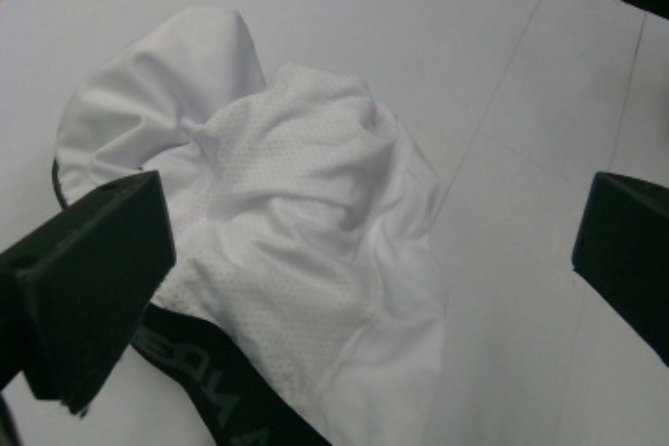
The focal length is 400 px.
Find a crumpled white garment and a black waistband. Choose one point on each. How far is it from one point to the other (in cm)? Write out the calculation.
Crumpled white garment: pixel (298, 231), depth ≈ 14.8 cm
Black waistband: pixel (212, 398), depth ≈ 14.3 cm
Difference across the image ≈ 6.7 cm
Depth difference = 14.8 - 14.3 = 0.5 cm
Straight-line distance = sqrt(difference across the image^2 + depth difference^2) = sqrt(6.7^2 + 0.5^2) = 6.7 cm
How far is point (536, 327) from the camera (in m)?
0.21
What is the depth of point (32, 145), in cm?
21.1
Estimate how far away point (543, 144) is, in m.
0.28
